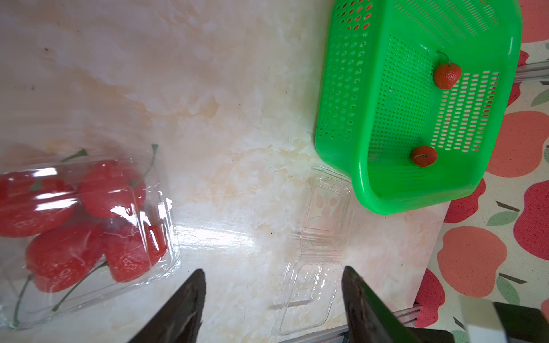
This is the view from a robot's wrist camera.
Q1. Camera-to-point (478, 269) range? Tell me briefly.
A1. That's 54.7 cm.

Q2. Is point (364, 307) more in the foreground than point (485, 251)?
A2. Yes.

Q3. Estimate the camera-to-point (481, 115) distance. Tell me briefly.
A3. Close to 34.1 cm.

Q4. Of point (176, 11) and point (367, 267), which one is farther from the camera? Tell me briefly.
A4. That would be point (367, 267).

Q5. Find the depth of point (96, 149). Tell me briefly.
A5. Its depth is about 14.8 cm.

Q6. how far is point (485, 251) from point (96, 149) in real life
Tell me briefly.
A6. Straight line: 87.6 cm.

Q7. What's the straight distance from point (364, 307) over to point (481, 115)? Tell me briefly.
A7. Estimated: 45.3 cm.

